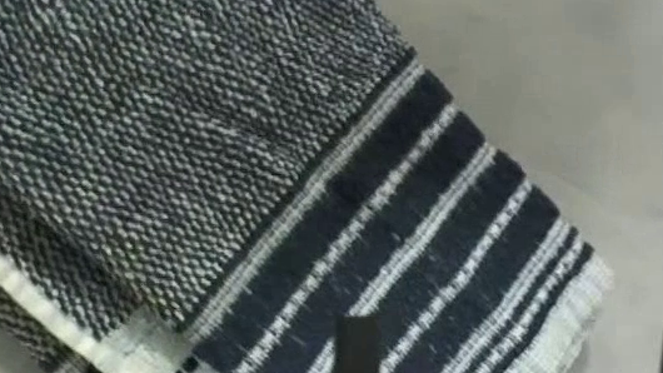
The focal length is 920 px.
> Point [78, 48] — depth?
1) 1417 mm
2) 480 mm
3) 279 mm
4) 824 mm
3) 279 mm
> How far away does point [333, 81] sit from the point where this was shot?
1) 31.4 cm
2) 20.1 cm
1) 31.4 cm
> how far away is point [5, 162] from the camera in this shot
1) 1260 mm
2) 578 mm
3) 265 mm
3) 265 mm
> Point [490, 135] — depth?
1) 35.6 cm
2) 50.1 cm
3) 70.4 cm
1) 35.6 cm
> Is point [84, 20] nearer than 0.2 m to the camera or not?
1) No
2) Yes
1) No
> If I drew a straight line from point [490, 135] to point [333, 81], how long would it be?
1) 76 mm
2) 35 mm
1) 76 mm
